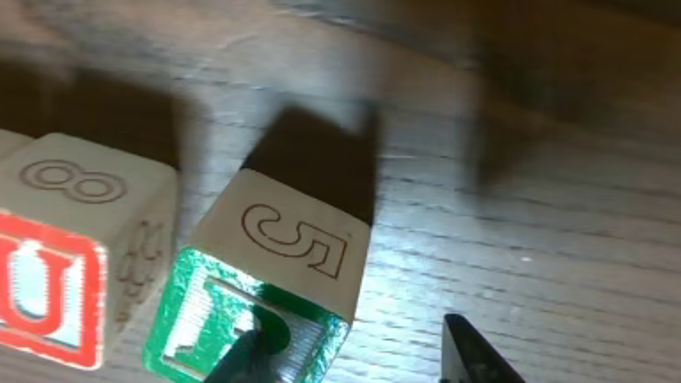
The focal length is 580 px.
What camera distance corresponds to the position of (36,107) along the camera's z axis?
11.9 centimetres

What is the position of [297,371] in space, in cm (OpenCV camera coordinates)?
(-0.7, 3.0, 9.7)

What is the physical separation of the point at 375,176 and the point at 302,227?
0.018m

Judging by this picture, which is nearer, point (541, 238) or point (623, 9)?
point (623, 9)

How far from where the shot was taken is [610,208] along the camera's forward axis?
0.353 feet

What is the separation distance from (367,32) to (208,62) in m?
0.031

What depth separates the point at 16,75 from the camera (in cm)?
11.6

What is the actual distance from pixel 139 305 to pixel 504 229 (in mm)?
74

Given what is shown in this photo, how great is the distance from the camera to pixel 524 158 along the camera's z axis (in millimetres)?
106

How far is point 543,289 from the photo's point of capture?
0.118 metres

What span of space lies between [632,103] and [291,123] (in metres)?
0.061

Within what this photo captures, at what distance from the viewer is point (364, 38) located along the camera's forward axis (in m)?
0.101

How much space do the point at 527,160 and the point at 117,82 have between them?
0.081 meters

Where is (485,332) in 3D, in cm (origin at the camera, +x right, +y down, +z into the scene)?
(3.1, 3.0, 12.5)

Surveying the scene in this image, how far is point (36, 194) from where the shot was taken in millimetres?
99

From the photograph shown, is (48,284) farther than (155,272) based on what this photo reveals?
No

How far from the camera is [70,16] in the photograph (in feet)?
0.355

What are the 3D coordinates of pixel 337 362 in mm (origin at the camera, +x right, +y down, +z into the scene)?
(-1, 40, 136)

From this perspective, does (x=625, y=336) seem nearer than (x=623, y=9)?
No

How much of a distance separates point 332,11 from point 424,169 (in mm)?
34

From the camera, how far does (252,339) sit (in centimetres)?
8.8
